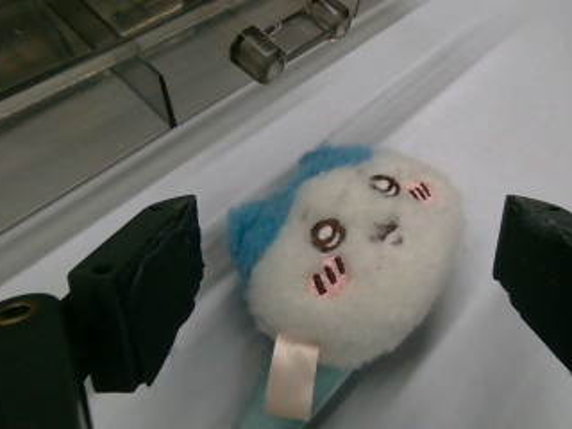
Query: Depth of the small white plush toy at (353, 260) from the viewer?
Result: about 88 millimeters
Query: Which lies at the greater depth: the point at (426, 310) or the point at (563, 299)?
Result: the point at (426, 310)
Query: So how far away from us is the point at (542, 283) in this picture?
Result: about 76 millimeters
